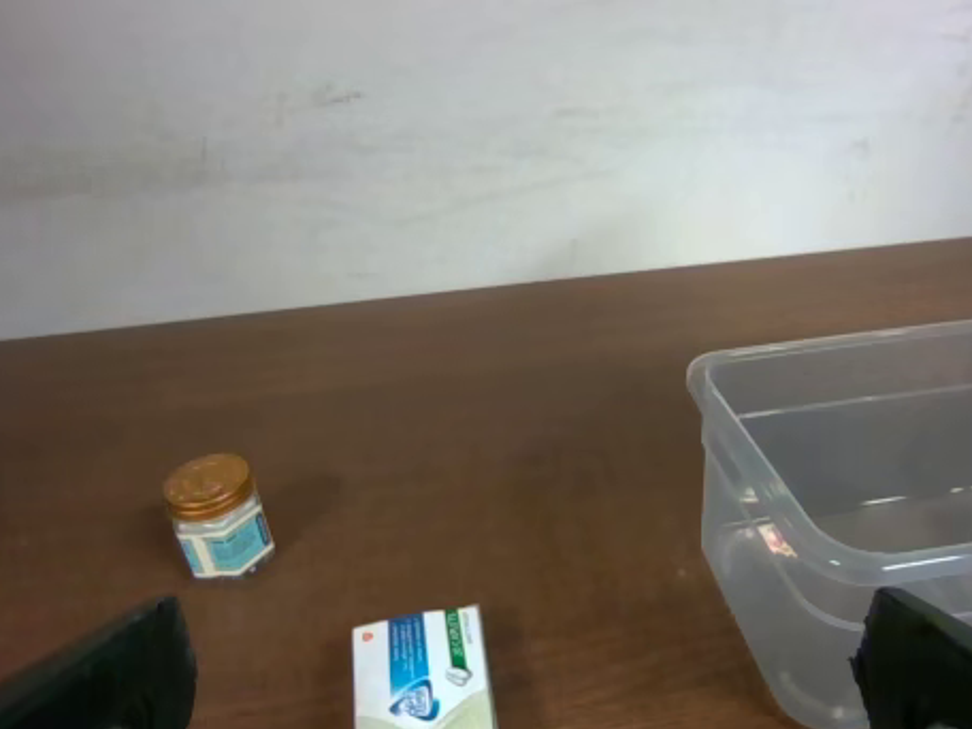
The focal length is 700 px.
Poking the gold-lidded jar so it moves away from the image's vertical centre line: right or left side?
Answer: right
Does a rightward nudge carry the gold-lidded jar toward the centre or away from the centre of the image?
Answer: toward the centre
